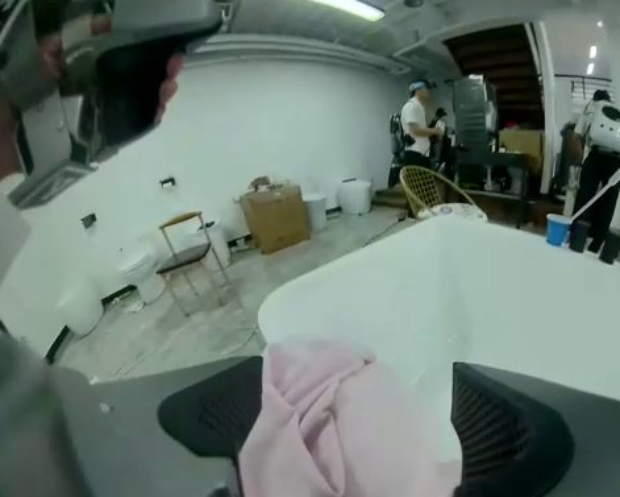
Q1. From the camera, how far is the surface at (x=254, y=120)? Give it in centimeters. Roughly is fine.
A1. 251 centimeters or so.

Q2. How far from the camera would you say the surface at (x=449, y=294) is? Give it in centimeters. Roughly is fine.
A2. Estimated at 57 centimeters.

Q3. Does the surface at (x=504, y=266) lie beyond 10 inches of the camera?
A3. Yes.

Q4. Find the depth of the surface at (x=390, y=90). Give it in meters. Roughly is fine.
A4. Somewhere near 3.09 meters.

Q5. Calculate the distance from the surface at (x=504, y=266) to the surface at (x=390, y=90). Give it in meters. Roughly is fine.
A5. About 4.19 meters.

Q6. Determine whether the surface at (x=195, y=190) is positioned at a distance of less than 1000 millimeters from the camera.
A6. No.

